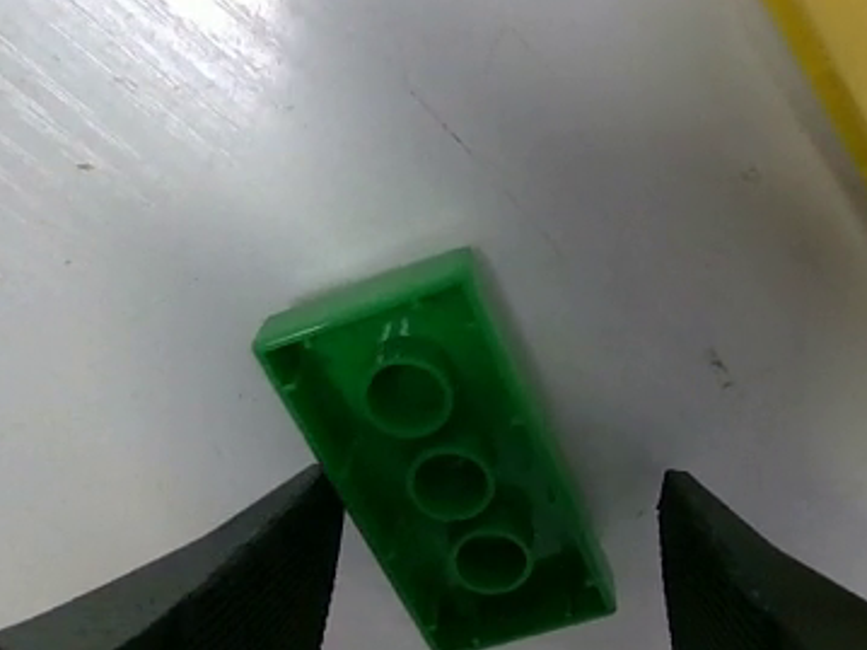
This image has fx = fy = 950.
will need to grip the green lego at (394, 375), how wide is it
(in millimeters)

Measured across, the green lego at (394, 375) comes to 32 millimeters.

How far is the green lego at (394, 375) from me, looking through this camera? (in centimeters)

The estimated depth of the green lego at (394, 375) from the camera is 13.1 centimeters.

